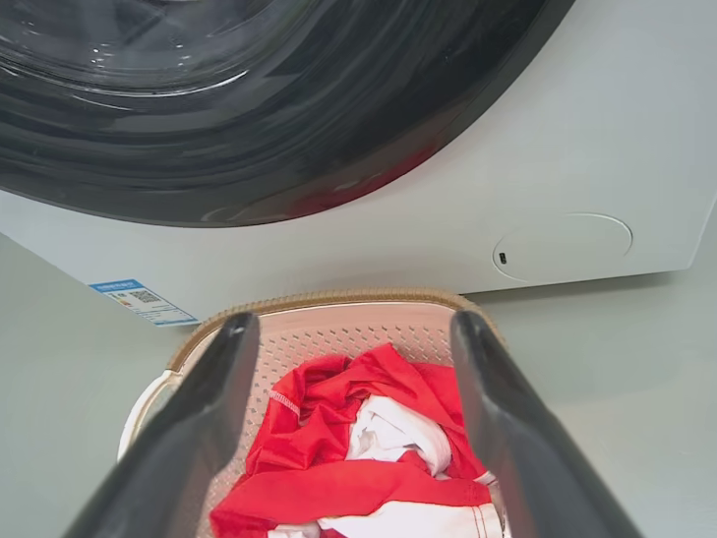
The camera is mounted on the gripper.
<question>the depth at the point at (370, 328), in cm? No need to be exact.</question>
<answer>41 cm</answer>
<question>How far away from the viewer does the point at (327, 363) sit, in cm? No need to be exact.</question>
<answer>44 cm</answer>
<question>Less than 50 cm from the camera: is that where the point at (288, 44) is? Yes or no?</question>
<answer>yes</answer>
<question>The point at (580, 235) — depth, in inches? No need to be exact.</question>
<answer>15 in</answer>
